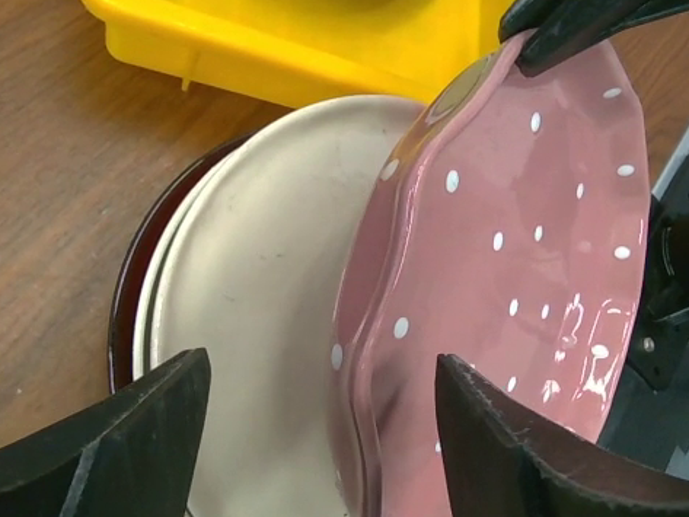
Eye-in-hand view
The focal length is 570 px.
From where the picture was taken, the point at (385, 155) is about 23.9 cm away.
From where the picture was taken, the point at (287, 265) is about 21.4 cm away.
Comparing the point at (501, 373) and the point at (165, 441), the more distant object is the point at (501, 373).
The picture puts the point at (277, 398) at a depth of 20.3 cm.
Seen from the camera, the point at (175, 18) lies at a depth of 22.1 cm.
The range from the camera to the point at (66, 75) is 26.0 cm.
